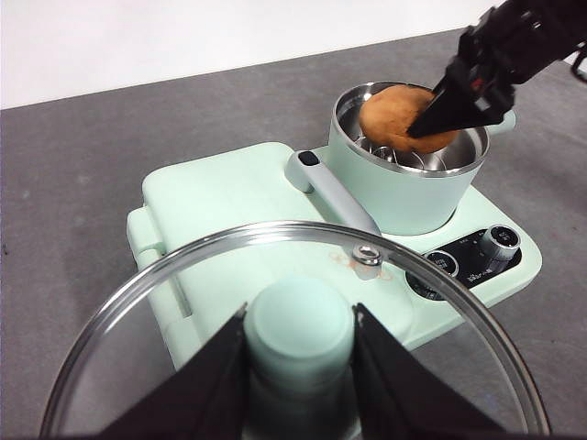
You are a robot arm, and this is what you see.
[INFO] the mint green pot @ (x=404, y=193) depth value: 38.5 cm
